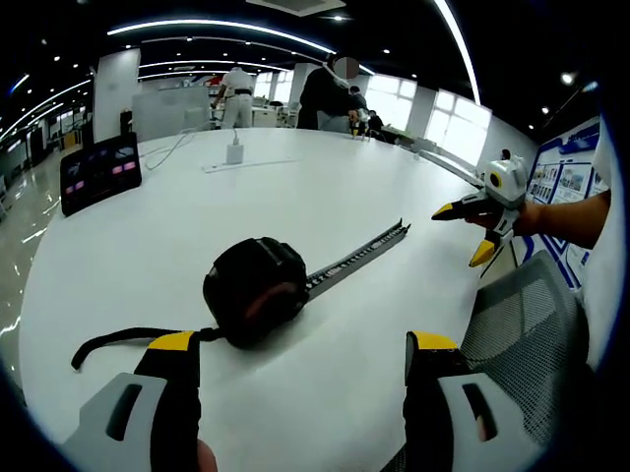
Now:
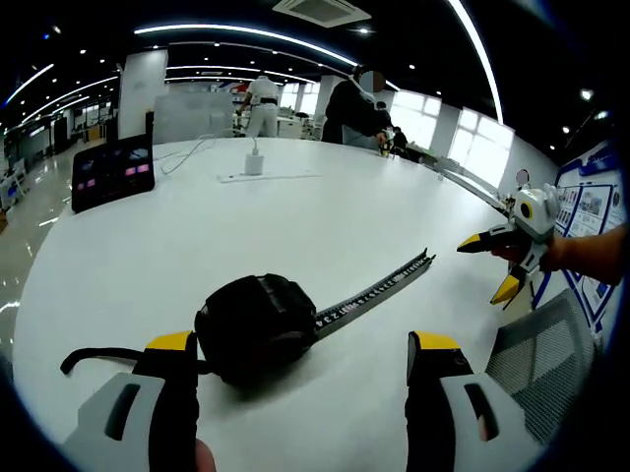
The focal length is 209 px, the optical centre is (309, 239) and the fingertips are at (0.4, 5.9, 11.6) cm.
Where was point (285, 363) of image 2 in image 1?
[283, 321]
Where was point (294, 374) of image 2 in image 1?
[291, 331]
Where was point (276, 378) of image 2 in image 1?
[275, 335]
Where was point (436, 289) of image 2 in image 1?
[414, 255]
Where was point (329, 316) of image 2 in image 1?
[317, 278]
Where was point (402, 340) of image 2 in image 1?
[385, 304]
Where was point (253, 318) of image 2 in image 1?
[256, 271]
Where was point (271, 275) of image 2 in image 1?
[266, 238]
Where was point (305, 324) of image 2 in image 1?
[298, 277]
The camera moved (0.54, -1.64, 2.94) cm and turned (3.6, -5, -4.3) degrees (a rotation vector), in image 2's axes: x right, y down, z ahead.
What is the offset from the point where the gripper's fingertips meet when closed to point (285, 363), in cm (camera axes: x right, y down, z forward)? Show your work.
Match in image 1: (283, 321)
Lens distortion: too large to triangulate
Depth ≈ 15.2 cm
Right of the camera ≈ -2.0 cm
Down from the camera ≈ 10.4 cm
From the fingertips = (right, down, depth) − fingertips = (-2.0, 10.4, 15.2) − (0.4, 5.9, 11.6) = (-2.4, 4.5, 3.6) cm
If I closed now, would that point be between the fingertips? no
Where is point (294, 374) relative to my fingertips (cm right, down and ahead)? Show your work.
Match in image 1: (291, 331)
Lens distortion: too large to triangulate
Depth ≈ 15.1 cm
Right of the camera ≈ -1.2 cm
Down from the camera ≈ 11.5 cm
From the fingertips = (right, down, depth) − fingertips = (-1.2, 11.5, 15.1) − (0.4, 5.9, 11.6) = (-1.6, 5.6, 3.5) cm
If I closed now, would that point be between the fingertips? no
